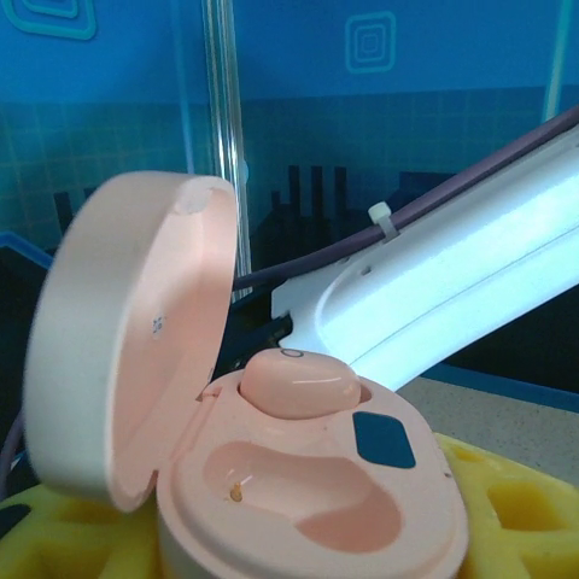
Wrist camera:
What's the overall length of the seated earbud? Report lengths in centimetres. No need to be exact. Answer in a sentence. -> A ruler laid along the seated earbud would read about 2 cm.
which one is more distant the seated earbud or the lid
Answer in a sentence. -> In terms of distance to the camera, between the seated earbud and the lid the larger belongs to the seated earbud.
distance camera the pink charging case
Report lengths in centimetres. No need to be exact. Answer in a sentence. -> The range from the camera to the pink charging case is 6 cm.
